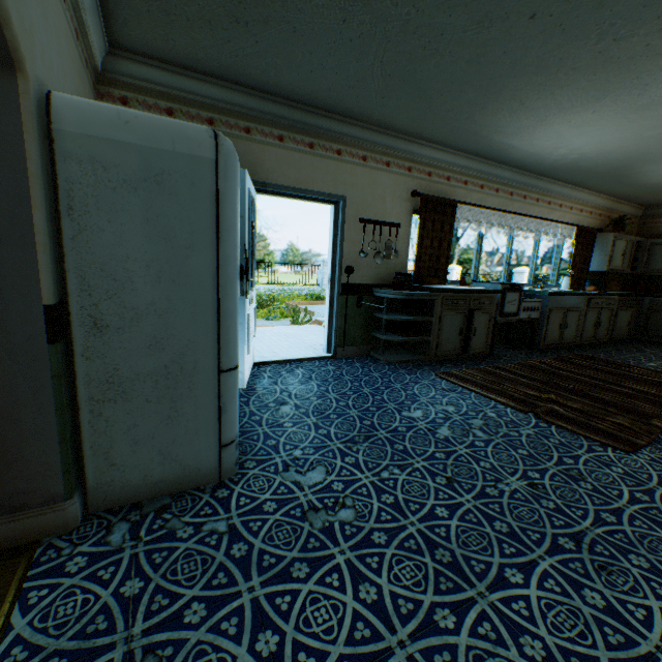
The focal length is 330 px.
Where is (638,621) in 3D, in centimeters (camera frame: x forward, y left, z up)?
(136, -126, -119)

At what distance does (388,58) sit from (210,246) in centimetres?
259

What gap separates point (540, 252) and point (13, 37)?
81.9 metres

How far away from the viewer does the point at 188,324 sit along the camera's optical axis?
1799 mm

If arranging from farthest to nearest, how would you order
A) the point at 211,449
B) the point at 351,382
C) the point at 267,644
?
the point at 351,382 → the point at 211,449 → the point at 267,644

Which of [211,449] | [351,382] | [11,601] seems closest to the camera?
[11,601]

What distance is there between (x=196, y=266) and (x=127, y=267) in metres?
0.31

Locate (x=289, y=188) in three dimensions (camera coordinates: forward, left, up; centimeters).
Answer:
(415, 53, 178)

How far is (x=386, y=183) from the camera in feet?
15.8

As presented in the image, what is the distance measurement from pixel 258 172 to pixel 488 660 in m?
4.39

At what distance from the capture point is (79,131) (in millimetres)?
1438

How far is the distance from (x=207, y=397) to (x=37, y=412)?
29.2 inches

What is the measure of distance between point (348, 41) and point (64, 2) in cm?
196

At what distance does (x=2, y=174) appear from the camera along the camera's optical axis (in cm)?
129

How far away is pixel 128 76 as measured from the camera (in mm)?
3195

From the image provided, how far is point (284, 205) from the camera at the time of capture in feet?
234

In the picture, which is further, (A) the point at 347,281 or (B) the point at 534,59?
(A) the point at 347,281

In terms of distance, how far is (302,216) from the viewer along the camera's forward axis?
238 feet

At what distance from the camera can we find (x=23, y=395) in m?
1.45

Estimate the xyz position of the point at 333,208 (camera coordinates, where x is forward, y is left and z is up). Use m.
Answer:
(4.57, -0.04, 1.69)

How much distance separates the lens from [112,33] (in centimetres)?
284

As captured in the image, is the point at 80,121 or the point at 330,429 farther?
the point at 330,429

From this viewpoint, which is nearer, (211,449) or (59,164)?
(59,164)
